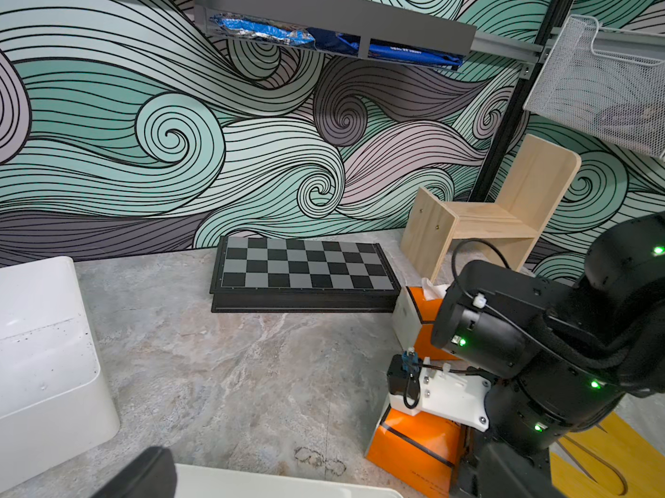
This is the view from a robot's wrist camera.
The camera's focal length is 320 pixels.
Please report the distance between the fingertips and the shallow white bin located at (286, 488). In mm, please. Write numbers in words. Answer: one hundred ninety millimetres
